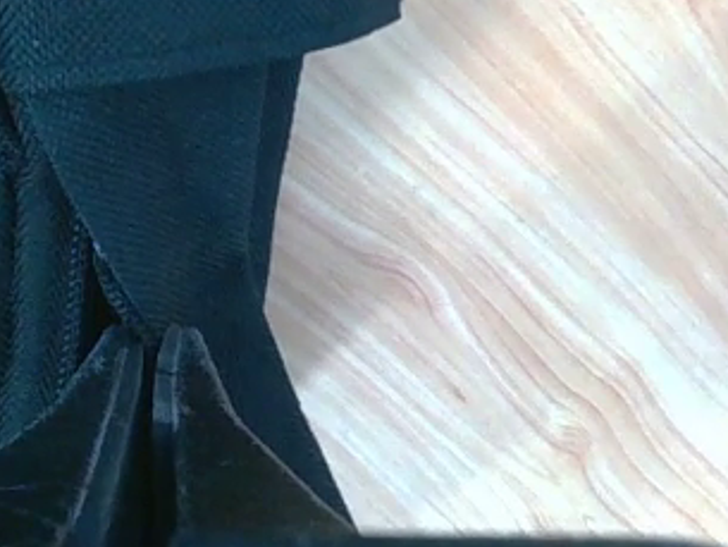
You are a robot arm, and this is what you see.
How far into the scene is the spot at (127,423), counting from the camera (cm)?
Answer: 10.3 cm
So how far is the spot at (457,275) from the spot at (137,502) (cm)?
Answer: 14.5 cm
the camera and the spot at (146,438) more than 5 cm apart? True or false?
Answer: True
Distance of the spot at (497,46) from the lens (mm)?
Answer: 201 mm
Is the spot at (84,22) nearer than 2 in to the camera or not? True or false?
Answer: False
